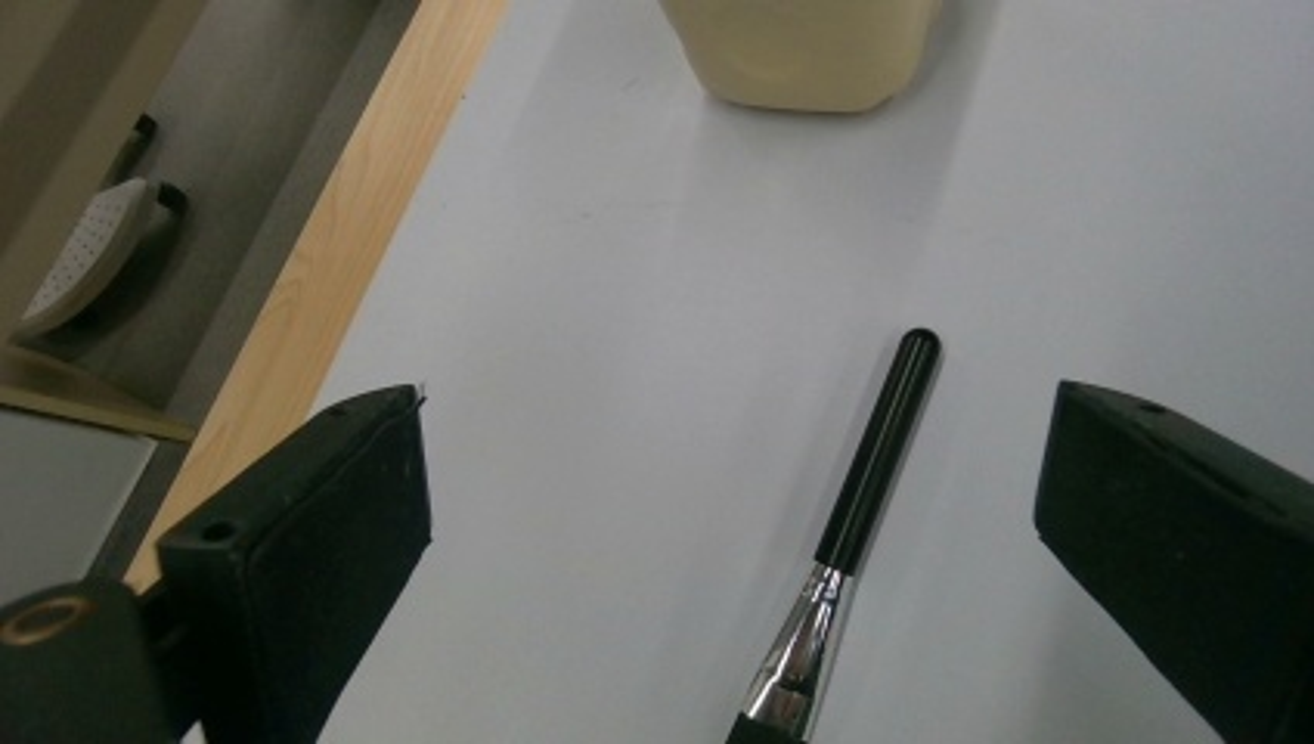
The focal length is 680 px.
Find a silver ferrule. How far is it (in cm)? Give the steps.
Pixel: (785, 689)
Endpoints: (776, 641), (832, 659)
Apparent size = sqrt((832 - 776)^2 + (659 - 641)^2) = 59 px
Physical size ≈ 1.6 cm
Depth = focal length * physical size / apparent size = 680 * 1.6 / 59 = 18.4 cm
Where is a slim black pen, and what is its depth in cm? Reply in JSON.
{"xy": [810, 627], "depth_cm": 18.4}
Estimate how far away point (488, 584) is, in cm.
23.6
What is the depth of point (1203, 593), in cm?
6.0
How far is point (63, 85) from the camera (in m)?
0.992
